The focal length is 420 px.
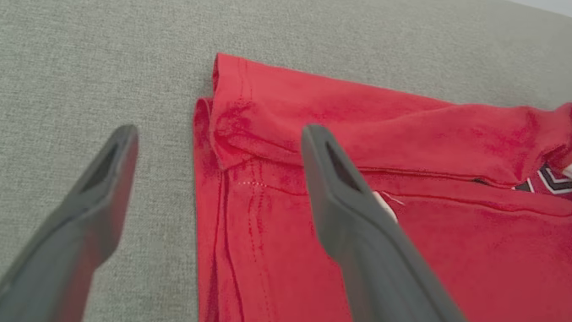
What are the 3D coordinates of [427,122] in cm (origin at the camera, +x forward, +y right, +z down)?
(25.7, 8.2, -2.3)

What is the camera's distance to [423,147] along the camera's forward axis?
251 millimetres

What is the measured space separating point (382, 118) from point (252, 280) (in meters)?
0.129

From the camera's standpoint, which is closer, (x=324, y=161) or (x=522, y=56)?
(x=324, y=161)

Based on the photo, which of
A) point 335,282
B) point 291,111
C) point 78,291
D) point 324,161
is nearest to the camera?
point 78,291

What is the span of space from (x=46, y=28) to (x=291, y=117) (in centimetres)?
15.6

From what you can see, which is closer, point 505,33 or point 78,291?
point 78,291

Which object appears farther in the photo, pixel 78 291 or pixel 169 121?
pixel 169 121

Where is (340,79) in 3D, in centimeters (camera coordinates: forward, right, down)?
(28.6, 3.6, -5.5)

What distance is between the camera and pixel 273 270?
194 millimetres

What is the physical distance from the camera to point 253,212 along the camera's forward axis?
0.660ft

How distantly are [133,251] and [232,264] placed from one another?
43mm

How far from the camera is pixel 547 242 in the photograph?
0.866 feet

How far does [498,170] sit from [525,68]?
0.189 m

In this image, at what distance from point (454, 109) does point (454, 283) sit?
103 mm

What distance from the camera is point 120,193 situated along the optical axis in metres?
0.085

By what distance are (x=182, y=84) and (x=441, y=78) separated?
0.675ft

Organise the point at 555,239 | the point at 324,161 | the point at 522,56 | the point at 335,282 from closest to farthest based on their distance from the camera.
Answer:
1. the point at 324,161
2. the point at 335,282
3. the point at 555,239
4. the point at 522,56

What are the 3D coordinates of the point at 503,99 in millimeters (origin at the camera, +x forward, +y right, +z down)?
(349, 169, -49)

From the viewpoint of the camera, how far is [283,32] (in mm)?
295

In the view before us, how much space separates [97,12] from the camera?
0.793 feet

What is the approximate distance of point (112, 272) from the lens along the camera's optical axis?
6.73 inches

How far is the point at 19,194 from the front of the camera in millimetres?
169
